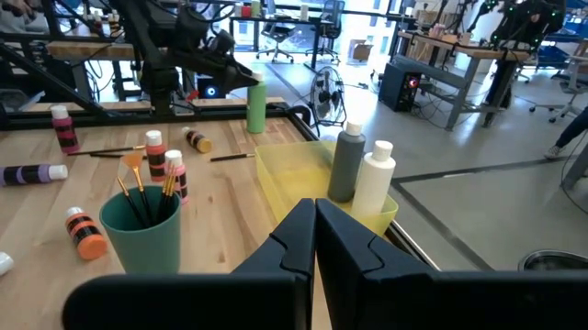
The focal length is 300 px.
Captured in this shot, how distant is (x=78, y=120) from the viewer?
752 millimetres

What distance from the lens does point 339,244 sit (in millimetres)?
71

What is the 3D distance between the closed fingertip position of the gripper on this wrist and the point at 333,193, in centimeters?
48.2

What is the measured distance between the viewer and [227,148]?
0.73 metres

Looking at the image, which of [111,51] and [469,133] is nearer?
[111,51]

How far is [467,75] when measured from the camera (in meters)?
2.93

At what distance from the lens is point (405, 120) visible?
3.31 metres

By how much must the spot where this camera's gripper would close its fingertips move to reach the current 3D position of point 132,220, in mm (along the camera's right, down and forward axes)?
(-209, 54, 262)

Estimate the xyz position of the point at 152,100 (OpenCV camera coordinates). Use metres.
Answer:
(-0.375, -0.167, 0.797)

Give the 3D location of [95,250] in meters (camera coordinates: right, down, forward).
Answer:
(-0.274, 0.123, 0.413)

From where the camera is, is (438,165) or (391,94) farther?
(391,94)

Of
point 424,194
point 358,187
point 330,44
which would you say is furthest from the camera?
point 330,44

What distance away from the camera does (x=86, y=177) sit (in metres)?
0.58

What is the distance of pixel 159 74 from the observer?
748 millimetres

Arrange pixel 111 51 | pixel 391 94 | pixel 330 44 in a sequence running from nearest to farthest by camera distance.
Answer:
pixel 111 51 → pixel 391 94 → pixel 330 44

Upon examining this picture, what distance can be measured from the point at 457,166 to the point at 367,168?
2418 millimetres

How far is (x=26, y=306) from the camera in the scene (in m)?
0.35

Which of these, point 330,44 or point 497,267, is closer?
point 497,267

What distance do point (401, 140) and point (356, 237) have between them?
2.98 m

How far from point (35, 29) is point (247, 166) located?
5.860ft

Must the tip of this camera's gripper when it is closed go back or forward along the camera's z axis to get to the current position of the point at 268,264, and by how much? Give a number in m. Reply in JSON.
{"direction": "back", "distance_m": 0.048}

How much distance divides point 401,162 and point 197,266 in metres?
2.31

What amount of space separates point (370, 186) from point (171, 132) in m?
0.55

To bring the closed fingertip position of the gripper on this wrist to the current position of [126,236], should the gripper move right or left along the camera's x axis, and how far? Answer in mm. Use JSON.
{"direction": "left", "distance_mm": 183}

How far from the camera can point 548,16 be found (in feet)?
9.90

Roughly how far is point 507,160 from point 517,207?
2.517 ft

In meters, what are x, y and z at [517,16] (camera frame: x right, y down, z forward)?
(2.272, -1.469, 2.979)
